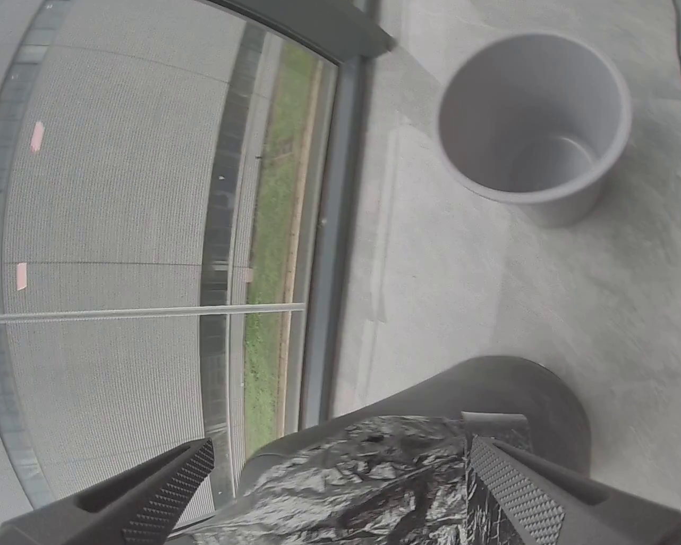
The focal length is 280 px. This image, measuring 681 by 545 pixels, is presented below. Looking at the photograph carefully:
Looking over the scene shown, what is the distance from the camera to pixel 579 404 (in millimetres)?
300

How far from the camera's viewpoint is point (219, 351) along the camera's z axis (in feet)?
2.002

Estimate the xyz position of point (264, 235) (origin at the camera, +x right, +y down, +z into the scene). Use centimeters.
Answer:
(-18.9, -9.3, 67.3)

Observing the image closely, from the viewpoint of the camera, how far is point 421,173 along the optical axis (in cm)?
60.4

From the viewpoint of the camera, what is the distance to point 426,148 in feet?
1.959

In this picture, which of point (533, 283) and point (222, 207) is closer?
point (533, 283)

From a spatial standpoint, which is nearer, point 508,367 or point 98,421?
point 508,367

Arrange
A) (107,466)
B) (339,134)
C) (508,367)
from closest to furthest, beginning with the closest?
(508,367) < (107,466) < (339,134)

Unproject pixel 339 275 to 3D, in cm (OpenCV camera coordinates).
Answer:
(-0.2, 0.9, 74.9)

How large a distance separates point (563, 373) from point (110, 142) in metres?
0.926

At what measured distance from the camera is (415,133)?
62.0cm

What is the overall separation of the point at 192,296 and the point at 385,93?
28.14 inches

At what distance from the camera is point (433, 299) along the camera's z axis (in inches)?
22.30

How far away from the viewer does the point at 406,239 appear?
0.625 m

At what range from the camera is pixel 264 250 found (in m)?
0.676

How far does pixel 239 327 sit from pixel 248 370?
0.124 metres

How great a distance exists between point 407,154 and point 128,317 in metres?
0.713

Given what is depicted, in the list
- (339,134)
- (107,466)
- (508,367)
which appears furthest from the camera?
(339,134)

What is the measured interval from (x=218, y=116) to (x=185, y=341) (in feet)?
1.676

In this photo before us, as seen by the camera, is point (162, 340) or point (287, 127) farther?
point (287, 127)

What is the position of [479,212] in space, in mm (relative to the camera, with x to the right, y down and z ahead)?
(270, -121, 504)

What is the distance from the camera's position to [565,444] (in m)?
0.191

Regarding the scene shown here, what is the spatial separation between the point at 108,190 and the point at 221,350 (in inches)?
16.92
